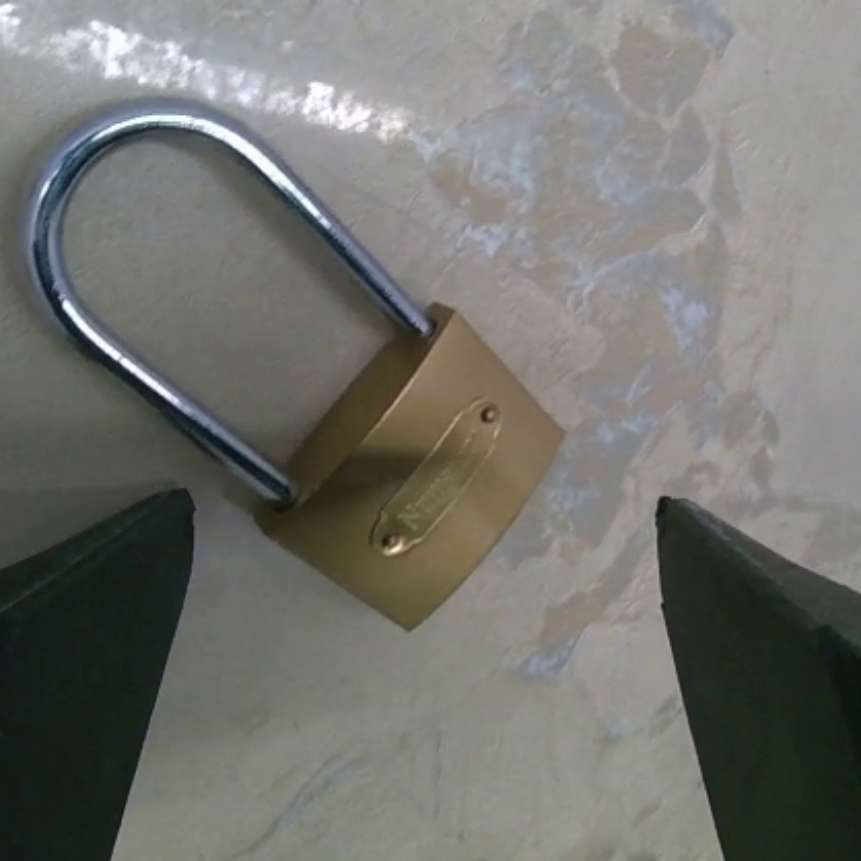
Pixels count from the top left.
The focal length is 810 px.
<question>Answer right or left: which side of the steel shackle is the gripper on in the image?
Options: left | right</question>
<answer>right</answer>
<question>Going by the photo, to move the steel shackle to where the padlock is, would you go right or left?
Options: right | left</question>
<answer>right</answer>
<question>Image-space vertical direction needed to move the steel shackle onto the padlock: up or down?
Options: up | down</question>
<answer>down</answer>
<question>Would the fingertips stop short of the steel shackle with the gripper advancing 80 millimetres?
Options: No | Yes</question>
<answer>No</answer>
